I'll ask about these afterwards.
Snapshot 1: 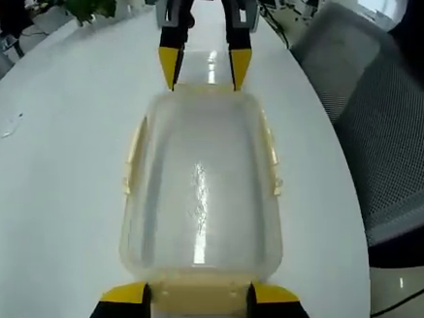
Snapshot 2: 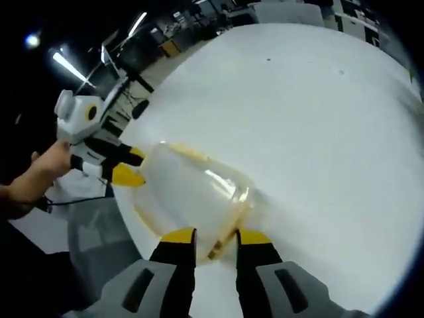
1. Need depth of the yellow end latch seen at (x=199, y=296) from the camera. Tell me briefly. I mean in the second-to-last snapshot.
Looks like 3.9in.
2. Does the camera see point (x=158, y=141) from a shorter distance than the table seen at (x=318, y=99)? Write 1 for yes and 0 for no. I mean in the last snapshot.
0
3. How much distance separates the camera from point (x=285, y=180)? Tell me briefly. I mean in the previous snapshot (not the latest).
Somewhere near 7.9in.
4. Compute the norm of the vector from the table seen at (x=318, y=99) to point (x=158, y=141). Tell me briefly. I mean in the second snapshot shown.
Best guess: 15.3in.
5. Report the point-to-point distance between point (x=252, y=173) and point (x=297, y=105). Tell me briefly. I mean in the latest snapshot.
Looks like 6.1in.
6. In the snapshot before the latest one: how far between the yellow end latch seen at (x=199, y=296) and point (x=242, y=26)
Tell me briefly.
About 8.8in apart.
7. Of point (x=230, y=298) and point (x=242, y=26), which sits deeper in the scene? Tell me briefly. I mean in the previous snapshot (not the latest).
Point (x=242, y=26), by depth.
